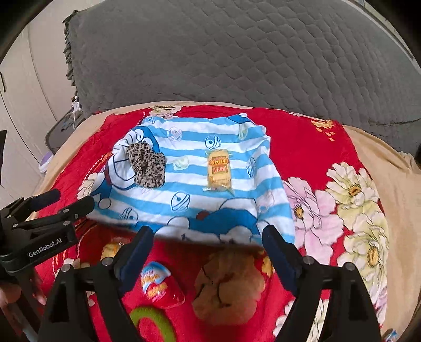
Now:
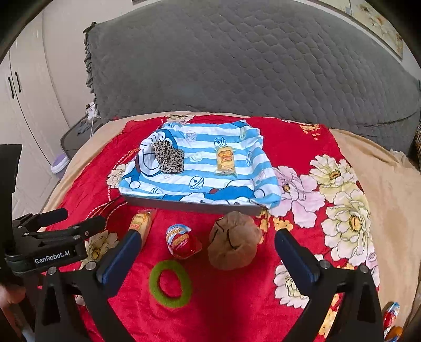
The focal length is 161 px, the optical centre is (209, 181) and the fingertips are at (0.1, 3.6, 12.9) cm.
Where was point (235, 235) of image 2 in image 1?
[227, 291]
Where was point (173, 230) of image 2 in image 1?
[147, 275]
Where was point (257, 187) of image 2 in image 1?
[261, 216]
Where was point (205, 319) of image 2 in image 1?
out of view
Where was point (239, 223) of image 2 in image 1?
[233, 274]
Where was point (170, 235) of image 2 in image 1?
[144, 282]
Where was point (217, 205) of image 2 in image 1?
[206, 243]
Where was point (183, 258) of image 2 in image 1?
[163, 307]
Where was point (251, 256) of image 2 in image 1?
[248, 315]
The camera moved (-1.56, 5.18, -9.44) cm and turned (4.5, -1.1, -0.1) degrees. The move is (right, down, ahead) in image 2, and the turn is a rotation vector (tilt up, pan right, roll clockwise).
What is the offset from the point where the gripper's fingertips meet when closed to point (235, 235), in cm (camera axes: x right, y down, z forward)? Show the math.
In image 1: (227, 291)
Lens distortion: too large to triangulate
Depth by eye ≈ 22.7 cm
Right of the camera ≈ 3.8 cm
Down from the camera ≈ 8.1 cm
From the fingertips = (right, down, depth) − fingertips = (3.8, 8.1, 22.7) − (0.1, 3.6, 12.9) = (3.7, 4.5, 9.8) cm
Between the fingers? no
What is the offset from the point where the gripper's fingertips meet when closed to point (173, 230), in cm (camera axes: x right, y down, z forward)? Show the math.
In image 1: (147, 275)
Lens distortion: too large to triangulate
Depth by eye ≈ 25.5 cm
Right of the camera ≈ -6.1 cm
Down from the camera ≈ 8.1 cm
From the fingertips = (right, down, depth) − fingertips = (-6.1, 8.1, 25.5) − (0.1, 3.6, 12.9) = (-6.2, 4.5, 12.6) cm
Between the fingers? no
